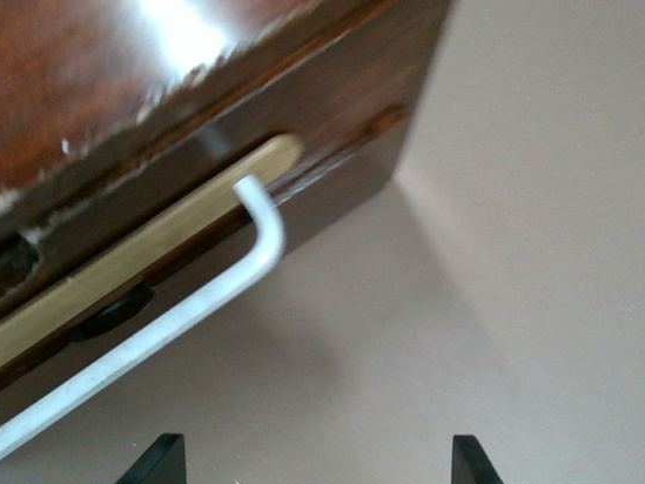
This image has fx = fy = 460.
### Sideways, where's the handle seen at (263, 257) compared to the fingertips?
Left 1.8cm.

### From the wrist camera's point of view, how high or low is the handle seen at (263, 257) relative to the gripper's aim?
Up 7.3cm.

